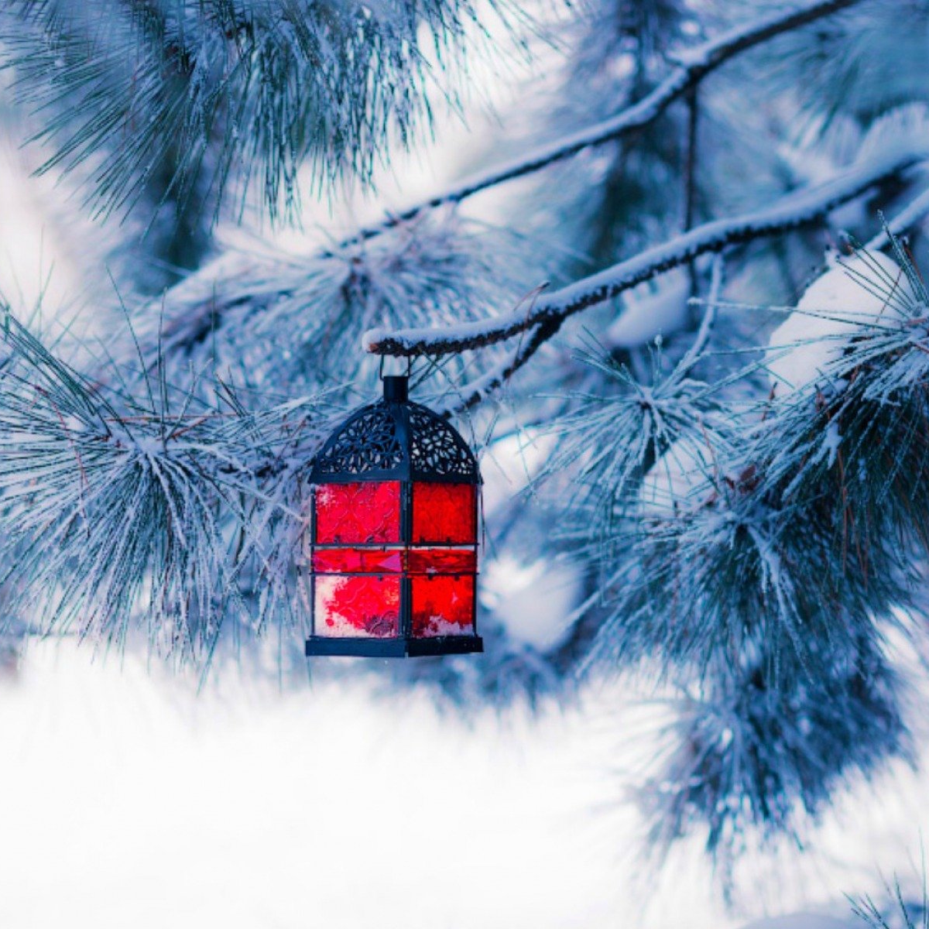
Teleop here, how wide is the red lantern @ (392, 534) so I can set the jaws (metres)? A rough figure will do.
0.13 metres.
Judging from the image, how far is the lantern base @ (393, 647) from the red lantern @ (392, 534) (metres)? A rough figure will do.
0.08 metres.
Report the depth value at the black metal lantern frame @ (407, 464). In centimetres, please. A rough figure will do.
131 centimetres.
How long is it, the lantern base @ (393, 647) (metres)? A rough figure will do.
0.13 metres.
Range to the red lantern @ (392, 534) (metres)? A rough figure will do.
1.32 metres.
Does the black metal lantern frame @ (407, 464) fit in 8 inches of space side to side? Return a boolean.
True
